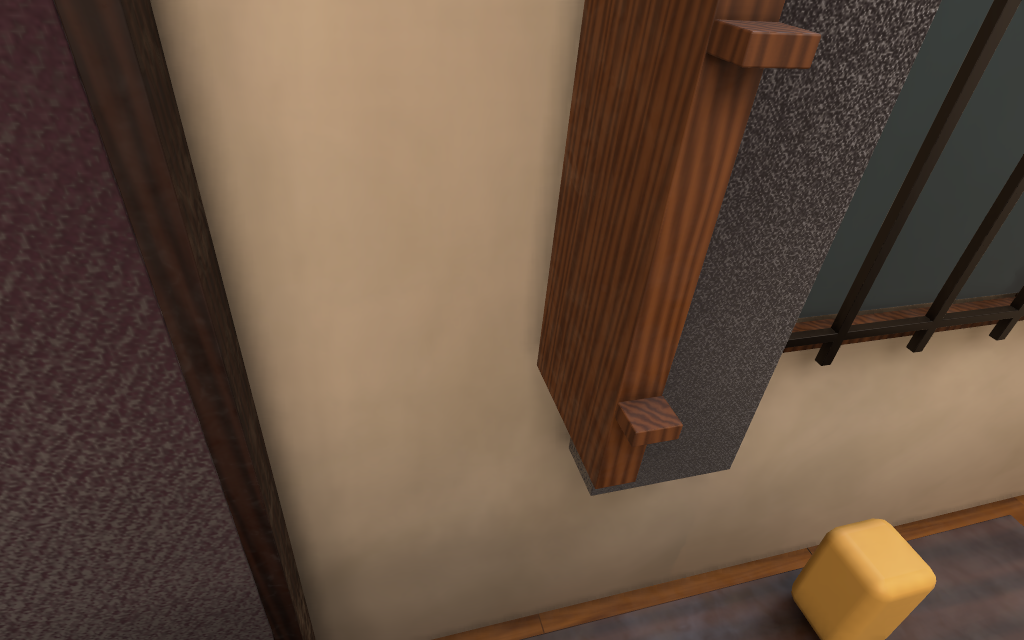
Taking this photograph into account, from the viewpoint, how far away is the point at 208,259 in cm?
69.9

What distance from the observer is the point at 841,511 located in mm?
1720

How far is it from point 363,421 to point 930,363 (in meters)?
1.320

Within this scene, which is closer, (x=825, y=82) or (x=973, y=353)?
(x=825, y=82)

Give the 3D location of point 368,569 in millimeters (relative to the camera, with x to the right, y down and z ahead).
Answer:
(-312, 542, 1240)

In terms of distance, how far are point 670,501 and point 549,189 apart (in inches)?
36.92

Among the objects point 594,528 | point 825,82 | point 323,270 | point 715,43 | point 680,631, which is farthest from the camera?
point 594,528

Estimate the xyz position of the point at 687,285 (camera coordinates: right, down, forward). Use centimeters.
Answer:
(18.1, -3.6, 58.7)

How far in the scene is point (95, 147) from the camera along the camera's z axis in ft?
1.796

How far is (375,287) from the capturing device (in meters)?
0.835

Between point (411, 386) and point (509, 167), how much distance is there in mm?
406

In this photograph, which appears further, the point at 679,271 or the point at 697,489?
the point at 697,489

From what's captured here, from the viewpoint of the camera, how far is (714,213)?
54.2 cm

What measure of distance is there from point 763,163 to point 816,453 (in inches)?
40.92

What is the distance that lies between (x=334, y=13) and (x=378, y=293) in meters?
0.368

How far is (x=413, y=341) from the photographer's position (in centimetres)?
91.2

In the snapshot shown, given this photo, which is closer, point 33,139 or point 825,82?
point 33,139

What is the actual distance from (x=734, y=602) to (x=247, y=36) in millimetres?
825

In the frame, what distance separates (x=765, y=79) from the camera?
653 mm

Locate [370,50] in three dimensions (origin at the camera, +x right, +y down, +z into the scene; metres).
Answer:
(-0.162, -0.308, 0.653)

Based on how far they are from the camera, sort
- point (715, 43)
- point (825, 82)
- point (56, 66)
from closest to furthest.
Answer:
point (715, 43) < point (56, 66) < point (825, 82)

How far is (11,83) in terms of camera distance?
0.502 metres

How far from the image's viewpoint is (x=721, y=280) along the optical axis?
2.694 feet
